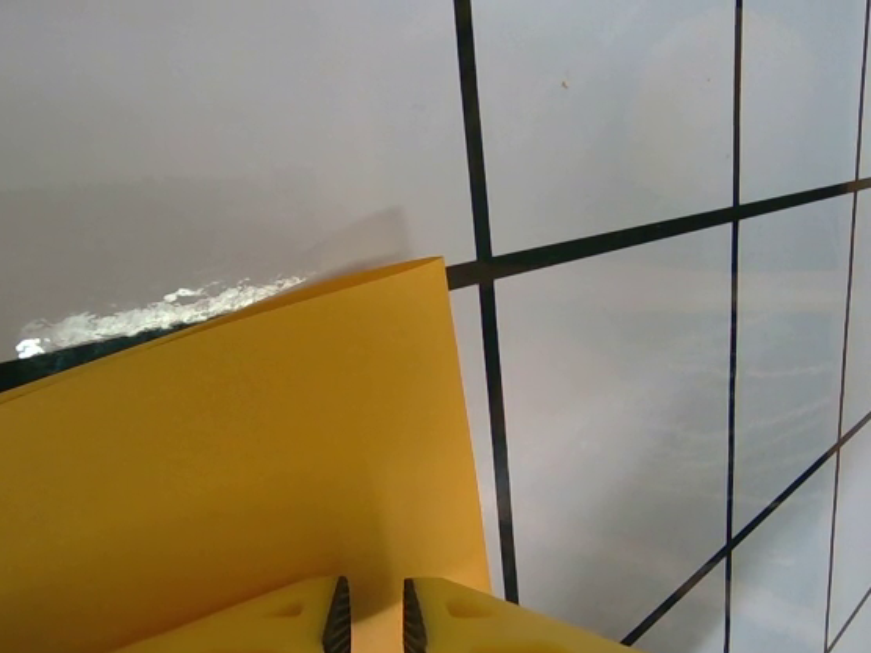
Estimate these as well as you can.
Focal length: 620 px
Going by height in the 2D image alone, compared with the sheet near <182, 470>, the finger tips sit lower.
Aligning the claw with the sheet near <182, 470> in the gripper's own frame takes 0.9 inches left and 1.2 inches up.
